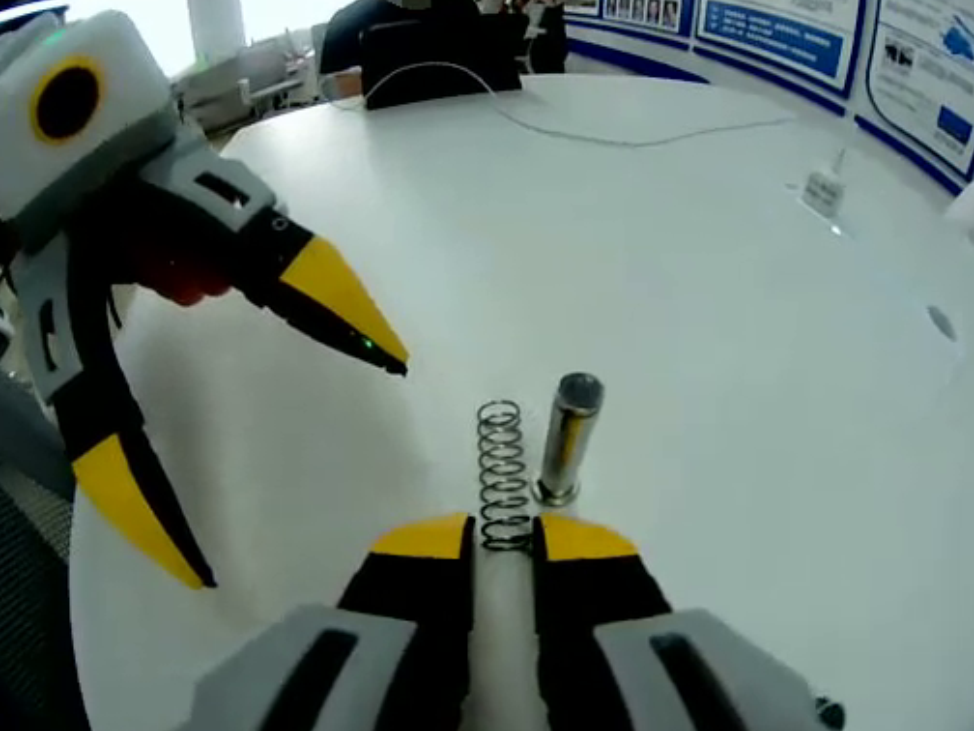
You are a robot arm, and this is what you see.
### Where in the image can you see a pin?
[567, 434]

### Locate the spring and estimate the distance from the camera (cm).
[499, 463], 13.9 cm

